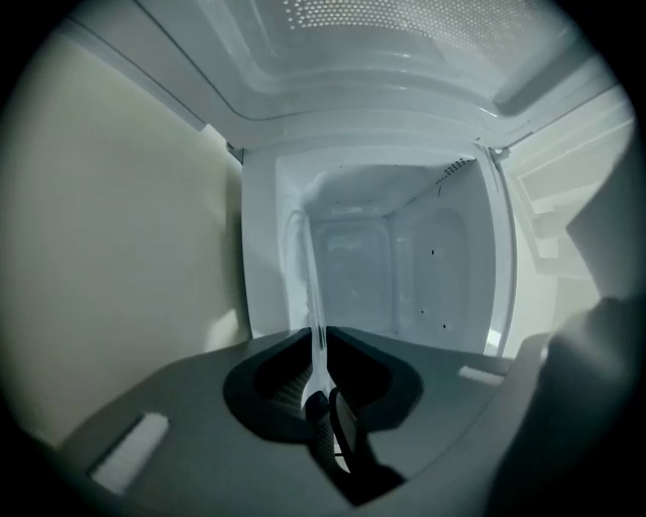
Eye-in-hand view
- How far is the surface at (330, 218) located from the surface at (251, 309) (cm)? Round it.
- roughly 25 cm
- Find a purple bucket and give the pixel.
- purple bucket not found
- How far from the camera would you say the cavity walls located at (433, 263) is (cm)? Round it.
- roughly 19 cm
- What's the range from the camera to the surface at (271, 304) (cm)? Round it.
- roughly 11 cm
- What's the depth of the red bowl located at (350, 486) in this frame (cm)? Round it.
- no red bowl visible
